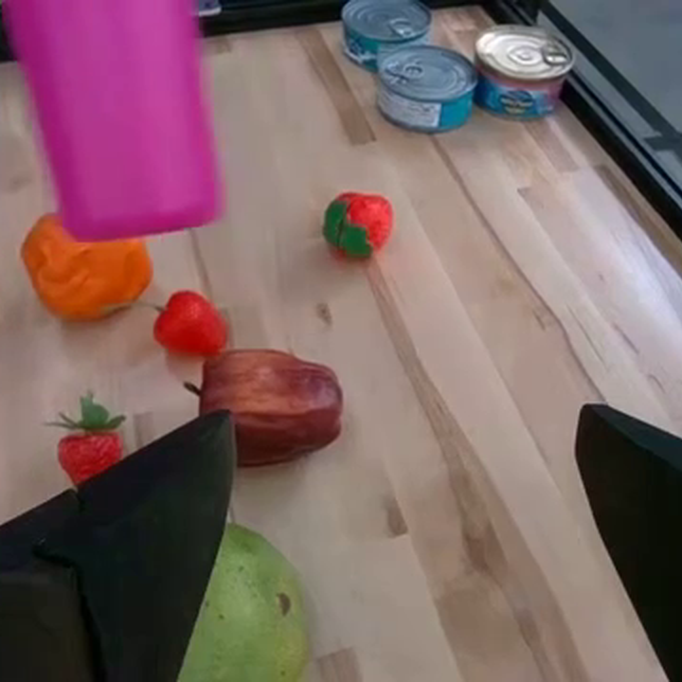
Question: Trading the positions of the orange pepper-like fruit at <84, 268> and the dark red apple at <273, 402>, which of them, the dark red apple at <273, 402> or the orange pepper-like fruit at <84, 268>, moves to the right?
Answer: the orange pepper-like fruit

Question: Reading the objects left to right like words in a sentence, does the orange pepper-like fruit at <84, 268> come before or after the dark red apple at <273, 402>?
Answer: before

